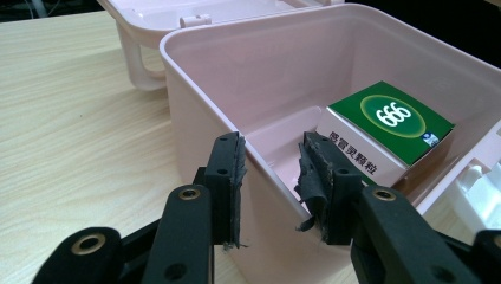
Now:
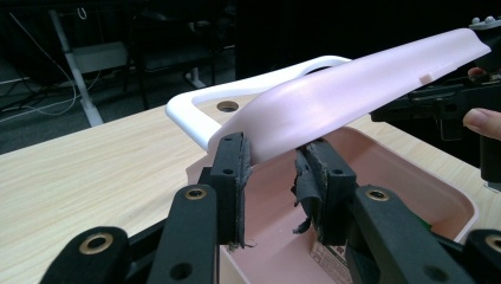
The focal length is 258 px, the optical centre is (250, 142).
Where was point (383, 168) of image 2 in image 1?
[405, 60]
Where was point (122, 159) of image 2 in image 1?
[74, 55]
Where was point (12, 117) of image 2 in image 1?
out of view
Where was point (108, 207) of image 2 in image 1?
[51, 103]
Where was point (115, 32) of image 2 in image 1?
out of view
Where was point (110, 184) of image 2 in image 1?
[56, 79]
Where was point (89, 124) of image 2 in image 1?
hidden
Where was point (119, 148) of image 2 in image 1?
[72, 44]
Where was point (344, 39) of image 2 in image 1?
out of view
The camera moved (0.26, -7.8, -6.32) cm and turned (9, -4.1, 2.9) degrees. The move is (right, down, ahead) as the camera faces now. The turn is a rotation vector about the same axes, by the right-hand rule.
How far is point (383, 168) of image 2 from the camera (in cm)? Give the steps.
Match in image 1: (405, 60)
Lens distortion: small
Corrected for the turn = (405, 60) rotated by (-9, 4.1, -2.9) degrees = (421, 92)
Parallax in y = 92 - 168 = -76 px
Pixels from centre = 92 - 142 = -50 px
Depth = (focal length * move down - pixels from centre * move ahead) / parallax = (258 * (-7.8) - (-50) * (-6.32)) / (-76) = (-2012.4 - 316) / (-76) = -2328.4 / (-76) = 30.6 cm
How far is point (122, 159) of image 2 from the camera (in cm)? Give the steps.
Match in image 1: (74, 55)
Lens distortion: small
Corrected for the turn = (74, 55) rotated by (-9, 4.1, -2.9) degrees = (103, 109)
Parallax in y = 109 - 159 = -50 px
Pixels from centre = 109 - 142 = -33 px
Depth = (focal length * move down - pixels from centre * move ahead) / parallax = (258 * (-7.8) - (-33) * (-6.32)) / (-50) = (-2012.4 - 208.56) / (-50) = -2220.96 / (-50) = 44.4 cm
